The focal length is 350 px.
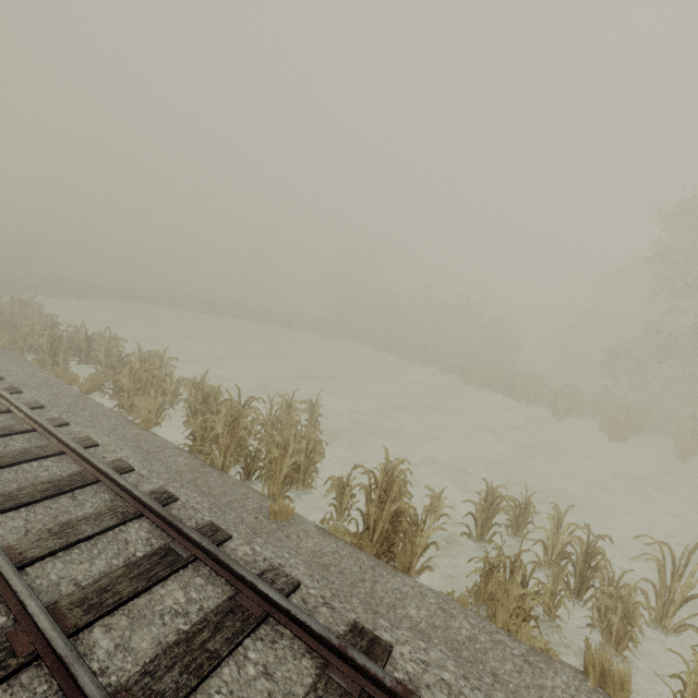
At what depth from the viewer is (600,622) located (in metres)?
5.18

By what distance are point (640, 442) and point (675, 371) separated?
12.4 ft

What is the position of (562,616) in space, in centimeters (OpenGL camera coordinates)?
(359, -451, -588)

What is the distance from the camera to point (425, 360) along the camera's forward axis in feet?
87.9

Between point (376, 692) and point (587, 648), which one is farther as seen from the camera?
point (587, 648)

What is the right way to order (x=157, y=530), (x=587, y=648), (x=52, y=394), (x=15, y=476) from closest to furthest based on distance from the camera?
(x=587, y=648), (x=157, y=530), (x=15, y=476), (x=52, y=394)

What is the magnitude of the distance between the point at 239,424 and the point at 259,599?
13.0 feet

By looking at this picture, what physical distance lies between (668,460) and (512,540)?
1247cm

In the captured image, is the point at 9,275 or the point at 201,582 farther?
the point at 9,275

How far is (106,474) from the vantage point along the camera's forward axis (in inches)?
215

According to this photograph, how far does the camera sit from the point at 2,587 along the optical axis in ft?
11.6

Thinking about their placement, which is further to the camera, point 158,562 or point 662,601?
point 662,601

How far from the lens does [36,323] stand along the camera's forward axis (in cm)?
1393

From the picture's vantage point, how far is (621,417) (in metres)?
15.6

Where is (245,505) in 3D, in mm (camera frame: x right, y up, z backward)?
(-1726, -2621, -5844)

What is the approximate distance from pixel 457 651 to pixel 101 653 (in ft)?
11.8

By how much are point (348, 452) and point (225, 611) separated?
736 centimetres

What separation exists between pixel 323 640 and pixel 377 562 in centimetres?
195

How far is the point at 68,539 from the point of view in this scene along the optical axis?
169 inches

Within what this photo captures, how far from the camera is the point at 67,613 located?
11.2 ft

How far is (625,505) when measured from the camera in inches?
402

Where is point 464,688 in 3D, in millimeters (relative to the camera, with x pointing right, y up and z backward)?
(1115, -3293, -3383)

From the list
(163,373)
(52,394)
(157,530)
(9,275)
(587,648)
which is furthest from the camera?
(9,275)
